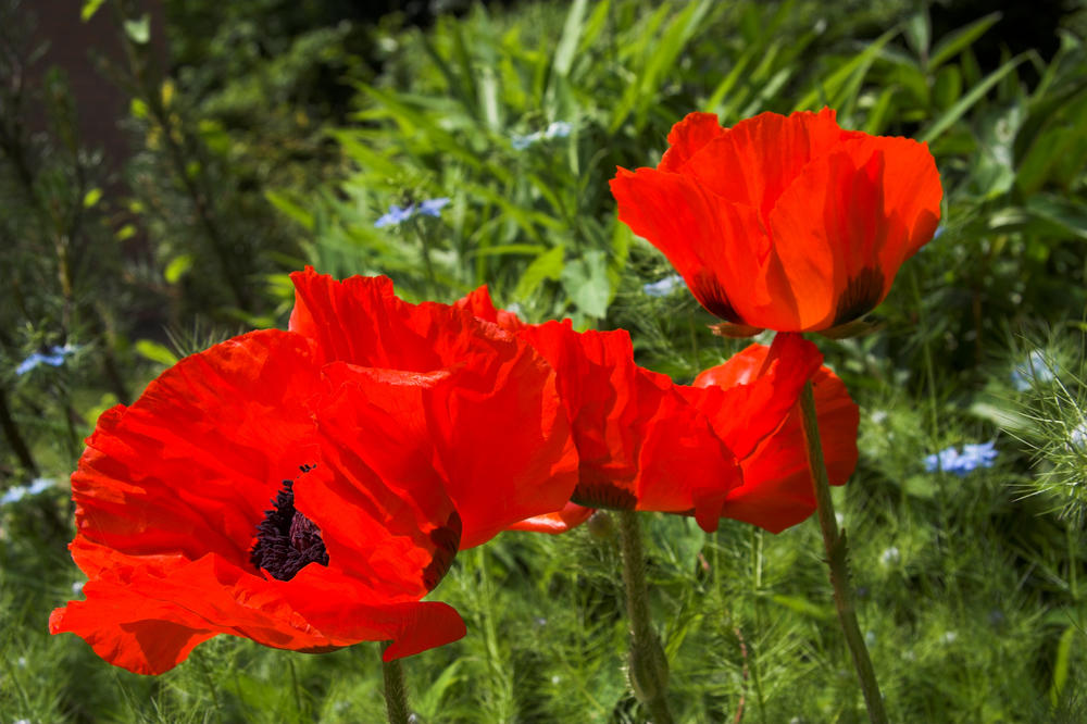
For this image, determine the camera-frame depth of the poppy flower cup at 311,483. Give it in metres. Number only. 0.332
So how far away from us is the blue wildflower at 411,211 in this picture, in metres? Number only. 0.651
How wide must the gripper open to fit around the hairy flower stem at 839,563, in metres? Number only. 0.004
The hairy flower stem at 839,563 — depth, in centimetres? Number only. 38.7
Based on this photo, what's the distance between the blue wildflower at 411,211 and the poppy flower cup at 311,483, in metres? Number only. 0.331
